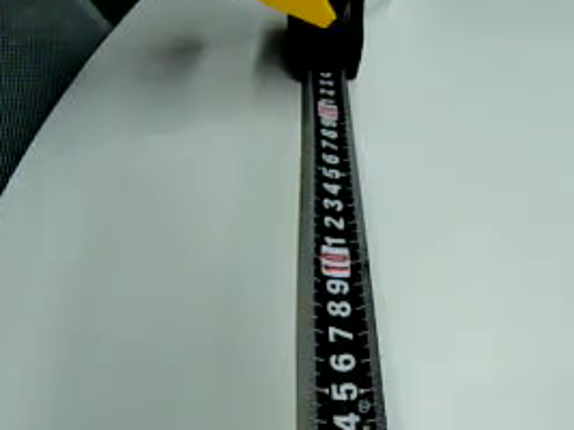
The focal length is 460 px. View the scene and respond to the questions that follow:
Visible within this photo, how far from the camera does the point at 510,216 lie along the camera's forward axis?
180 mm

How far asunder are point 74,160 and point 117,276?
0.095m

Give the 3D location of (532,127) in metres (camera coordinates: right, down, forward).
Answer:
(0.130, -0.052, 0.219)

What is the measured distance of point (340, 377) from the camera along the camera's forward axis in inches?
5.35

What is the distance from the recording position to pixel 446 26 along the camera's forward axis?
302mm

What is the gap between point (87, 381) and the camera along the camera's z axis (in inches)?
5.94

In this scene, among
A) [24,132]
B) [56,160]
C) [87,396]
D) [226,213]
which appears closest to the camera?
[87,396]

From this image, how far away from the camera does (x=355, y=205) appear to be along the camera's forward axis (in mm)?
190

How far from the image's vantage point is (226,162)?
0.714ft

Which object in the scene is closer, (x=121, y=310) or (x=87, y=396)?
(x=87, y=396)

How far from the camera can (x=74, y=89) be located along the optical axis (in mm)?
305

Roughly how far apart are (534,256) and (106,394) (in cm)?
17.4

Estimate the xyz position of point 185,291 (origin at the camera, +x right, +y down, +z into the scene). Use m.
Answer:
(-0.040, 0.028, 0.172)

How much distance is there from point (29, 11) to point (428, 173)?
345 mm

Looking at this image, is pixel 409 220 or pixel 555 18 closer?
pixel 409 220

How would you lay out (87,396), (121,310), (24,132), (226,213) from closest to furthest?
(87,396)
(121,310)
(226,213)
(24,132)

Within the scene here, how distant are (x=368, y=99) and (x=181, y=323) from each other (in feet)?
0.508

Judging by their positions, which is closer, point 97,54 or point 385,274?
point 385,274

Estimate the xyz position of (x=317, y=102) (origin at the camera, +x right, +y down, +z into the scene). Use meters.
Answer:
(0.015, -0.062, 0.245)

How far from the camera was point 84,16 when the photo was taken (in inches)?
15.09

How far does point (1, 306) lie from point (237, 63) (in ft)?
0.647

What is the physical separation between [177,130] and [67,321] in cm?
11.6

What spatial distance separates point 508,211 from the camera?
0.182 meters
